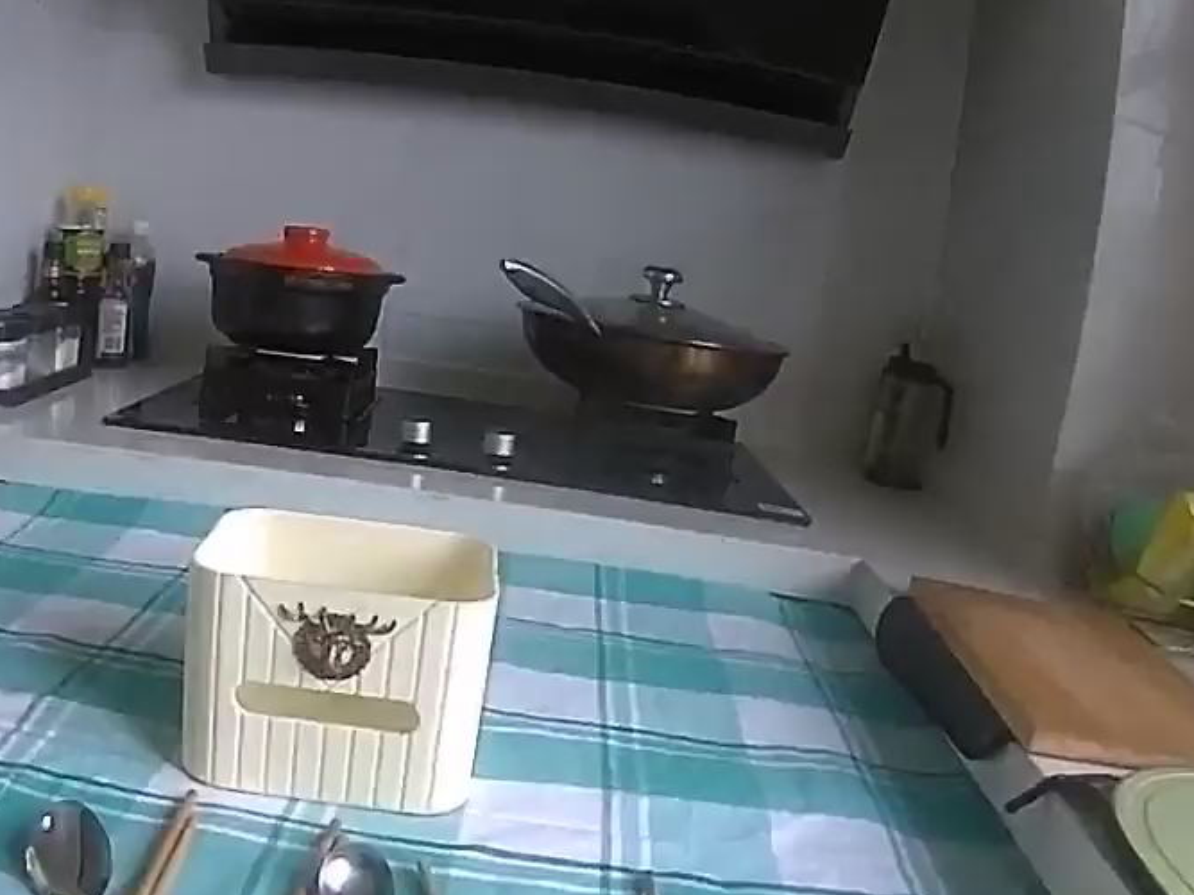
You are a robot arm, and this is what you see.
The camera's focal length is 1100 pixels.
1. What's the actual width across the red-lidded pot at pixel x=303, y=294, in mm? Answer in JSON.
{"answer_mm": 208}
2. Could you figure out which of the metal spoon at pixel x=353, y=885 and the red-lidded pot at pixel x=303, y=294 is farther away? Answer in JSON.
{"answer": "red-lidded pot"}
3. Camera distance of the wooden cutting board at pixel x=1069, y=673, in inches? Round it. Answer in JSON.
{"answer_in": 28}
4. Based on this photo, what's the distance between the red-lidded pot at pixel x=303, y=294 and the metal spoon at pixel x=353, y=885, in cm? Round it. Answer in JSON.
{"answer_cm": 87}
